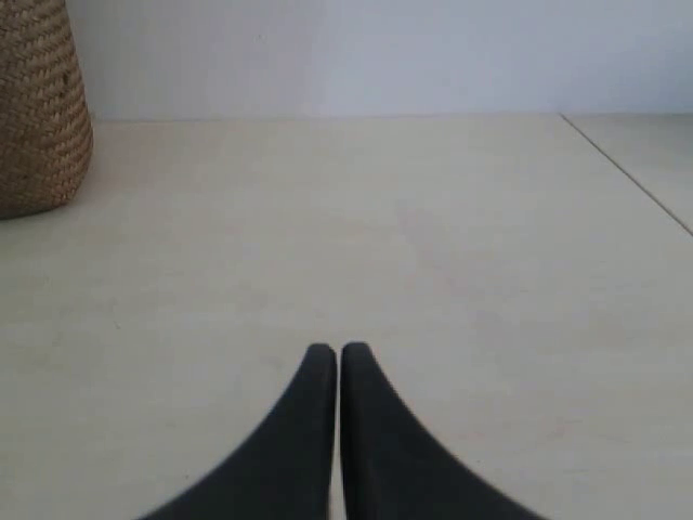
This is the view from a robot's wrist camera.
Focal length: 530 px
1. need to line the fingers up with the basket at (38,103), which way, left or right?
Left.
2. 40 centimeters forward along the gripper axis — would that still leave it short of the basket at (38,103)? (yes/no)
No.
